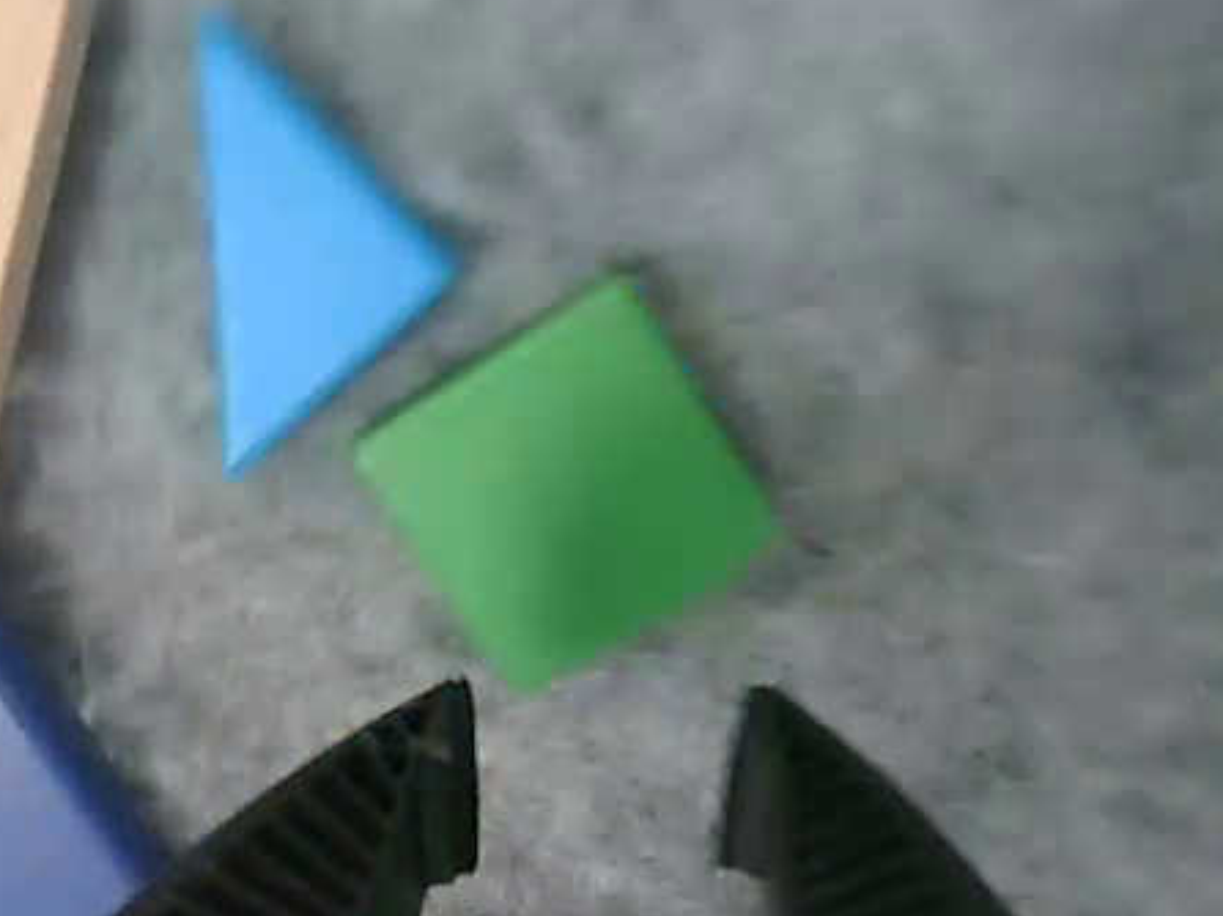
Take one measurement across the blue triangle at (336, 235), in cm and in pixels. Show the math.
Physical size ≈ 2.3 cm
Opposite edges: (210, 243), (435, 229)
Size in pixels = √((435 - 210)² + (243 - 229)²) = 225 px
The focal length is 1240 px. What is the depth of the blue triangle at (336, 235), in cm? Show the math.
Distance = focal length · physical size / size in pixels = 1240 · 2.3 / 225 = 12.7 cm
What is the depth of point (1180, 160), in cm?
13.5
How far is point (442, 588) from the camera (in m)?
0.142
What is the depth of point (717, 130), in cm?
13.4
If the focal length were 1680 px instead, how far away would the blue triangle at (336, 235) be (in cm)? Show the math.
Distance = focal length · physical size / size in pixels = 1680 · 2.3 / 225 = 17.2 cm
